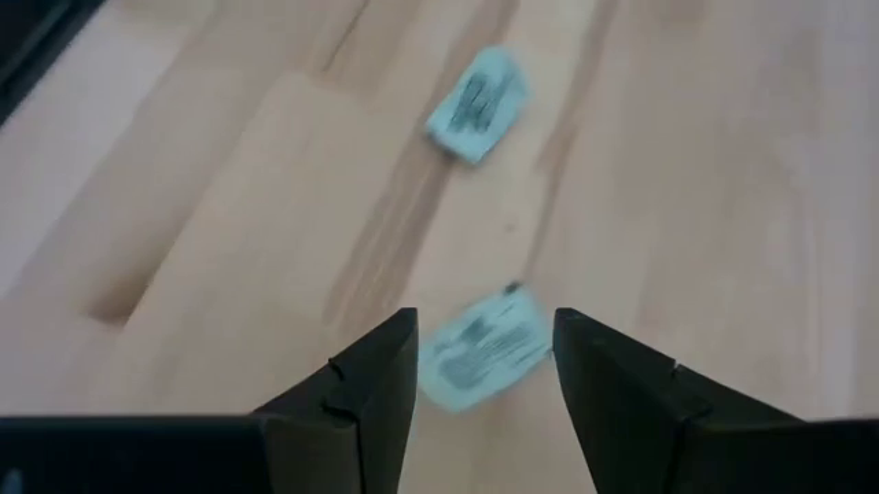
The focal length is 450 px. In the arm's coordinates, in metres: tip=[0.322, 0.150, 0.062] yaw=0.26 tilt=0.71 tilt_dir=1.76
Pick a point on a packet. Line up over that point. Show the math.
Packet: at (478, 353)
Spot straight below the gripper: (459, 355)
Offset right in the image ≈ 0.008 m
Offset up in the image ≈ 0.001 m
Image right, in the arm's axes = (cos(yaw), sin(yaw)) = (cos(0.26), sin(0.26)) = (0.966, 0.257)
Image up, in the arm's axes = (-sin(yaw), cos(yaw)) = (-0.257, 0.966)
Move = offset right * image right + offset up * image up = 0.008 * (0.966, 0.257) + 0.001 * (-0.257, 0.966) = (0.007, 0.003) m
Goal = tip + move = (0.322, 0.150) + (0.007, 0.003) = (0.329, 0.153) m
Length of the move = sqrt(0.007^2 + 0.003^2) = 0.008 m
Lined up before moving (within 0.02 m)? 0.008 < 0.02, so yes
